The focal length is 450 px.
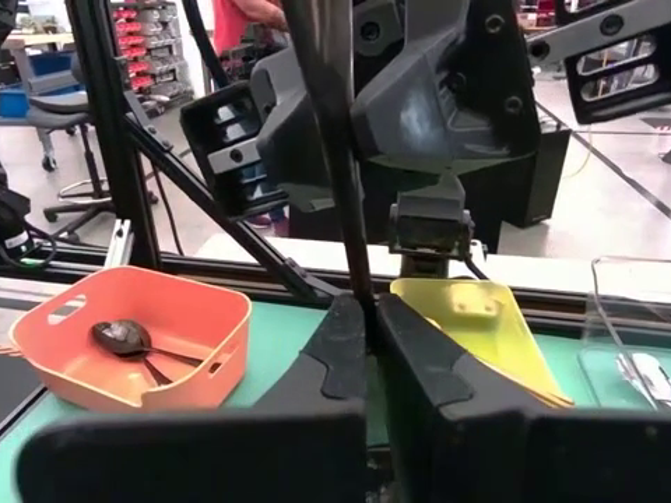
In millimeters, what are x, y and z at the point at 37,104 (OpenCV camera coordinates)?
(-1969, -973, 2922)

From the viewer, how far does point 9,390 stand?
0.454 m

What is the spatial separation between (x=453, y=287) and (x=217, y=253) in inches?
13.86

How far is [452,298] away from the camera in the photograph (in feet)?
1.657

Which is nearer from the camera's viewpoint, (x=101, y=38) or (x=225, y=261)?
(x=101, y=38)

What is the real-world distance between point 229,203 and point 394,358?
0.454 ft

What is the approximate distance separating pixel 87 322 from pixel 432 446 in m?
0.501

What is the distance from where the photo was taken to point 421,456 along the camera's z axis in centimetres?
6.9

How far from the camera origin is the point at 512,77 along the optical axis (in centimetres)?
13.3

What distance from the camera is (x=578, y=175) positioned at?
11.254 ft

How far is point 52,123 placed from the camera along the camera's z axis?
2.943 metres

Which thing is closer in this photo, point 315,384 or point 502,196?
point 315,384

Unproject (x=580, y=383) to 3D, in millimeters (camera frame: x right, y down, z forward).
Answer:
(244, 131, 458)

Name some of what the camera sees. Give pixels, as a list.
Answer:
- dark spoon (326, 126)

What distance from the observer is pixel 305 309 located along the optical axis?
568mm

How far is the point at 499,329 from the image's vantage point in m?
0.486

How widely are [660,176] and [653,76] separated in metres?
4.026

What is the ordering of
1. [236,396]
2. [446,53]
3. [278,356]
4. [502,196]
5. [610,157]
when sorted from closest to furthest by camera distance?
[446,53] → [236,396] → [278,356] → [502,196] → [610,157]
